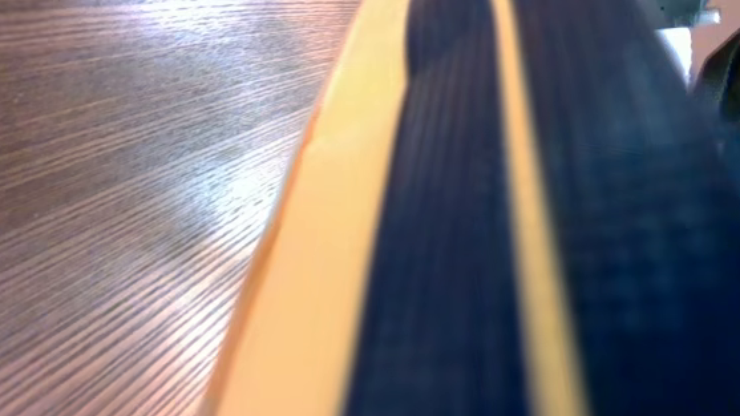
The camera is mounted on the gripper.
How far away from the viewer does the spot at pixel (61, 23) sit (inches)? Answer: approximately 5.6 inches
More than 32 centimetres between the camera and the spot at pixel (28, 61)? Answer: no
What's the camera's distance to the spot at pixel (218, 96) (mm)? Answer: approximately 209 millimetres
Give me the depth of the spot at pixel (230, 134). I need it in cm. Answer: approximately 22.2 centimetres
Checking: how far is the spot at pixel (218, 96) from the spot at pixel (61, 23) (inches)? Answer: approximately 2.8 inches
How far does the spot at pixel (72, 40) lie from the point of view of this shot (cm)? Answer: approximately 14.7 centimetres
